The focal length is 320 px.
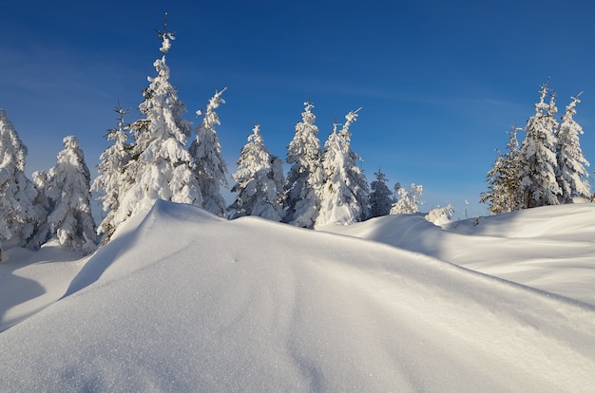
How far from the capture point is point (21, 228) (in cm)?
2211

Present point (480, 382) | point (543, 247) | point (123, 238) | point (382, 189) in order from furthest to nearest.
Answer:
point (382, 189) → point (543, 247) → point (123, 238) → point (480, 382)

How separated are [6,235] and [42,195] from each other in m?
6.10

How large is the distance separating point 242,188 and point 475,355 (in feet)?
72.6

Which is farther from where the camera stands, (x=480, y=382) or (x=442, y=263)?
(x=442, y=263)

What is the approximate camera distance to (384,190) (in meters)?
33.5

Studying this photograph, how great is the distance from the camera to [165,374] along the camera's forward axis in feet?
5.60

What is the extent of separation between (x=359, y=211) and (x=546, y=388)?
23.6 meters

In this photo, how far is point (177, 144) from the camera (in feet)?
47.5

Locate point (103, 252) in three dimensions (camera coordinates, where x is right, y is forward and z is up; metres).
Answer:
(-2.17, 3.61, -0.63)

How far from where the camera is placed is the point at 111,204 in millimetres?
18703

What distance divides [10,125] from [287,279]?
25.4m

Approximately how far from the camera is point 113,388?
1570 mm

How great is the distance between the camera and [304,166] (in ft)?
91.5

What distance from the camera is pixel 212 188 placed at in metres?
19.2

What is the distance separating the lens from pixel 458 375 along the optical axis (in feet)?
6.00

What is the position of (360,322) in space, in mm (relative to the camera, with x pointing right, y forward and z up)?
(438, 2242, -873)

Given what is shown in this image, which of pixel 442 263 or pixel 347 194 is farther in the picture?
pixel 347 194

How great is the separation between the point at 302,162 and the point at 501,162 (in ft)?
52.4

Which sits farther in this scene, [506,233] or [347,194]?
[347,194]

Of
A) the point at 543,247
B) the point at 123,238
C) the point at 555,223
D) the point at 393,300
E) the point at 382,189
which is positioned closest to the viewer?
the point at 393,300

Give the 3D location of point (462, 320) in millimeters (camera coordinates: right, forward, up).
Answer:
(1068, 2094, -803)

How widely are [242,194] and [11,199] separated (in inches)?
536
